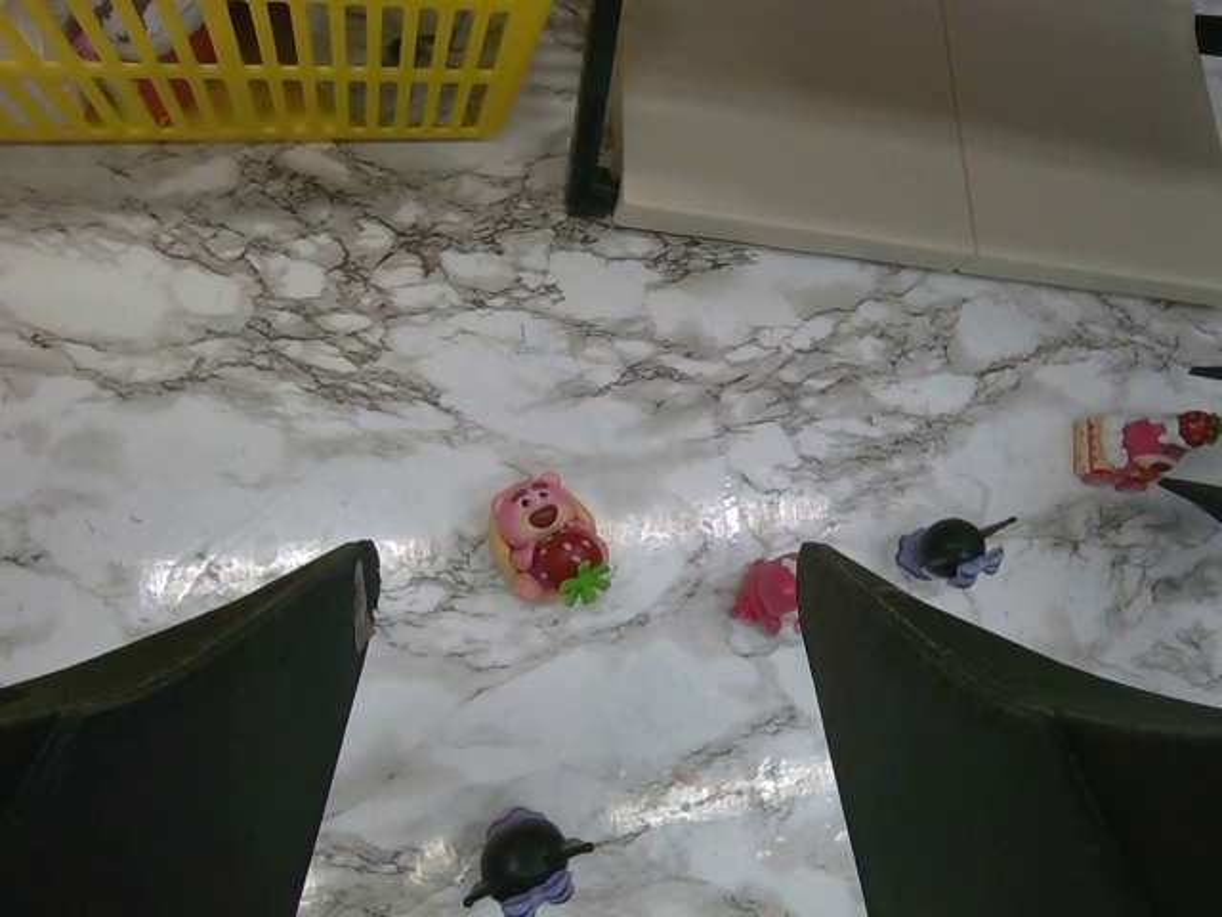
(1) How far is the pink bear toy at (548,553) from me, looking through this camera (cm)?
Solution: 33.6 cm.
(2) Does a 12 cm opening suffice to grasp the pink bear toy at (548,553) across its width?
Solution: Yes.
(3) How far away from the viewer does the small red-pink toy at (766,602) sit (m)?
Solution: 0.369 m.
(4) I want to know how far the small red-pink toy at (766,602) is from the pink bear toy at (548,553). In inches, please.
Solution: 4.5 in.
